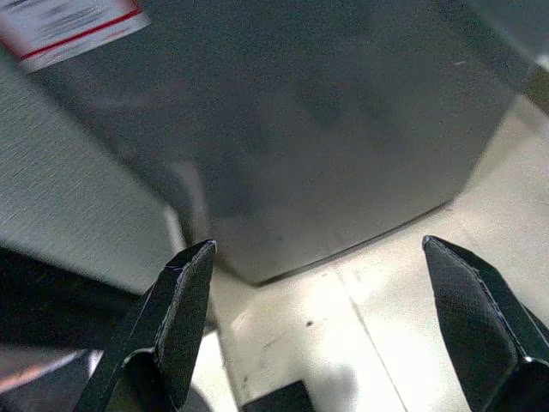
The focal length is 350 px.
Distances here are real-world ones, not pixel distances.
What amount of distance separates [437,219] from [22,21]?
31.37 inches

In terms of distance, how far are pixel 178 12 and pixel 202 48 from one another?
0.096 feet

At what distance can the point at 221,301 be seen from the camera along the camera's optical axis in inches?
32.00

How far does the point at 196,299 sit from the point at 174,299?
1.5cm

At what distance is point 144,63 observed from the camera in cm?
23.7

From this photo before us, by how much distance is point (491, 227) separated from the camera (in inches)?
30.17

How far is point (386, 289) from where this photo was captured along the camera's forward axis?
0.75 metres

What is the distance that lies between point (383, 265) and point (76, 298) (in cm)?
59.8

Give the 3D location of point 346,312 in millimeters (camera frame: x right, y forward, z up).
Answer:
(149, 750, -229)

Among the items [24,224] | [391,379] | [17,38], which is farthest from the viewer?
[391,379]

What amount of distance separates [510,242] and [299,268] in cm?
45.6

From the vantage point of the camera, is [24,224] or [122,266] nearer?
[24,224]

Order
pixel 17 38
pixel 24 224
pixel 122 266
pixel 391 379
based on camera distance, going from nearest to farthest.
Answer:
pixel 17 38
pixel 24 224
pixel 122 266
pixel 391 379

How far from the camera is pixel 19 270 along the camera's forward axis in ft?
1.09

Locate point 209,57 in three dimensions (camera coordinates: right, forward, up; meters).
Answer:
(-0.048, 0.249, 0.106)

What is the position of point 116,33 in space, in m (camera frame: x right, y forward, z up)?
(-0.099, 0.213, 0.105)

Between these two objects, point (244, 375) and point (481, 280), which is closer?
point (481, 280)

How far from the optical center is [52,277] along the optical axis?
36.9cm

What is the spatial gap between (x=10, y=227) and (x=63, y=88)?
18.2 centimetres

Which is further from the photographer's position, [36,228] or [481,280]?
[36,228]

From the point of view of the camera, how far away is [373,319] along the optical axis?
733 millimetres

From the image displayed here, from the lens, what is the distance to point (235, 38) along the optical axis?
0.24 meters

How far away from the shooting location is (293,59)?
0.28m
